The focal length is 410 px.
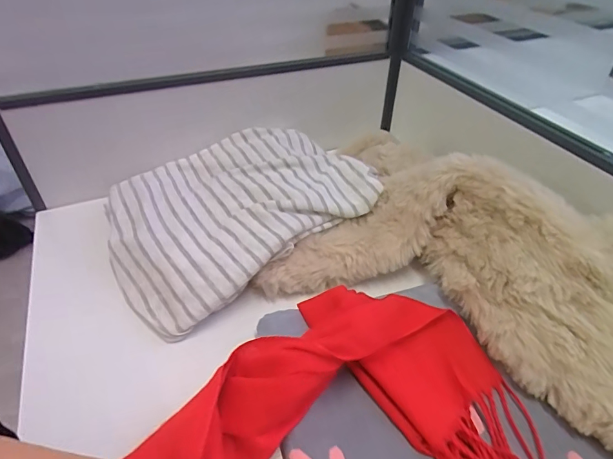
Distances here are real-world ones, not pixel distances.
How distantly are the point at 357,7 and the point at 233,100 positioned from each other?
20.1 centimetres

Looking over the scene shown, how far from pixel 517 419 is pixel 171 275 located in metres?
0.310

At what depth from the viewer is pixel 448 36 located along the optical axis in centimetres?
60.7

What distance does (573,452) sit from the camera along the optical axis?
0.960 ft

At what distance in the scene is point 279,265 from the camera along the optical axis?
0.405m

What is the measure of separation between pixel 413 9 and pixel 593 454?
53.1cm

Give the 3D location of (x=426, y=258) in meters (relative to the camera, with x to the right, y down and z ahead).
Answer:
(0.125, 0.031, 0.428)

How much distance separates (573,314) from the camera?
1.060 ft

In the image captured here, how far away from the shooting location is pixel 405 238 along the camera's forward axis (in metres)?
0.411

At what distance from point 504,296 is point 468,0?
1.451ft

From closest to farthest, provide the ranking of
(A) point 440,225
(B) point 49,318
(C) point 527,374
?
(C) point 527,374
(A) point 440,225
(B) point 49,318

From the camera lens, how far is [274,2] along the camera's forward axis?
0.466 m

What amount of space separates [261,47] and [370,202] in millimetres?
306

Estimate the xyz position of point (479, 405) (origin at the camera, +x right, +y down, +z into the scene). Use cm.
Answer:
(13.4, 13.6, 31.7)

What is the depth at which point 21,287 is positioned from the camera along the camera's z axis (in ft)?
5.341

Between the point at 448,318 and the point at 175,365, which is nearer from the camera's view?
the point at 448,318

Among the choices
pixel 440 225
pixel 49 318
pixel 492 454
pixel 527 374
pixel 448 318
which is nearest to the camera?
pixel 492 454

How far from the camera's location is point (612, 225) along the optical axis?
1.104ft

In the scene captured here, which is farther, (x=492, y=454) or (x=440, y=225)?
(x=440, y=225)

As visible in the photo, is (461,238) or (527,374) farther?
(461,238)

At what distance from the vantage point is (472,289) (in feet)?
1.211

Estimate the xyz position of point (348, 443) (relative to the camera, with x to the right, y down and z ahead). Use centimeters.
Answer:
(3.0, 15.6, 29.9)

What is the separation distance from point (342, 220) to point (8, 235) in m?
1.630
